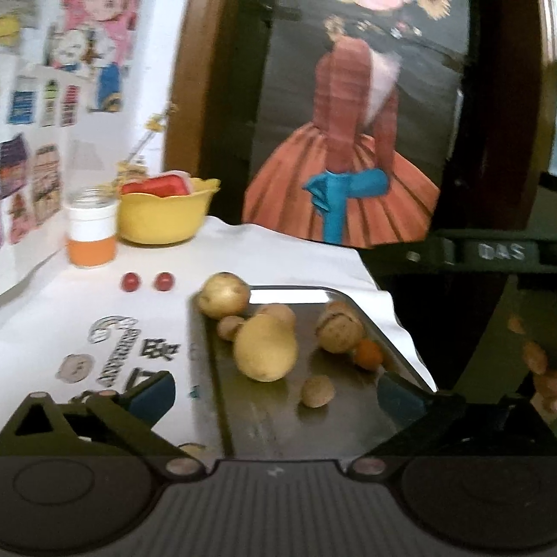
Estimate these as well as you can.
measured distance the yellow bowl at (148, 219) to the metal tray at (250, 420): 35.7 cm
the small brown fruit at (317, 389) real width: 2.7 cm
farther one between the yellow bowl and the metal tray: The yellow bowl
